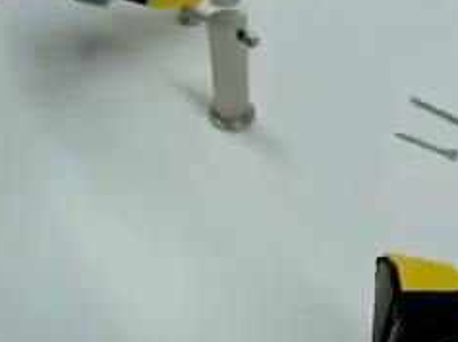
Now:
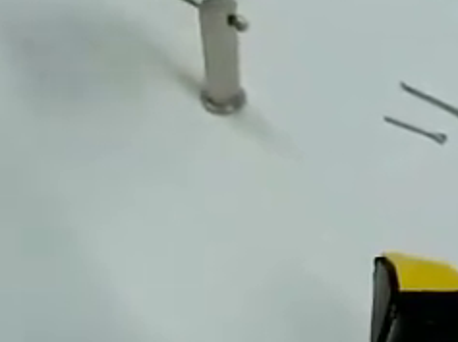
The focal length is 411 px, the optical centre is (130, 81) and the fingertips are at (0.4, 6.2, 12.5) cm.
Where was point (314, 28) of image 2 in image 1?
[322, 40]
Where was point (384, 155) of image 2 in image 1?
[393, 171]
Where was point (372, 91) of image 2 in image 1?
[381, 106]
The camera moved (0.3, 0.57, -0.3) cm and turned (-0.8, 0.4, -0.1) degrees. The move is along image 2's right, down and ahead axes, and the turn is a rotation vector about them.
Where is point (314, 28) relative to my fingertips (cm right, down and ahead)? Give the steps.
In image 1: (322, 40)
Lens distortion: too large to triangulate
Estimated depth ≈ 28.0 cm
Right of the camera ≈ 13.5 cm
Down from the camera ≈ -3.9 cm
From the fingertips = (right, down, depth) - fingertips = (13.5, -3.9, 28.0) - (0.4, 6.2, 12.5) = (13.1, -10.1, 15.5) cm
If I closed now, would that point be between the fingertips? no
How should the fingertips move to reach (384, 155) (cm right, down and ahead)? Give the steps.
In image 1: (393, 171)
Lens distortion: too large to triangulate
Estimated depth ≈ 18.1 cm
Right of the camera ≈ 13.1 cm
Down from the camera ≈ 3.9 cm
From the fingertips = (right, down, depth) - fingertips = (13.1, 3.9, 18.1) - (0.4, 6.2, 12.5) = (12.7, -2.3, 5.6) cm
If I closed now, would that point be between the fingertips? no
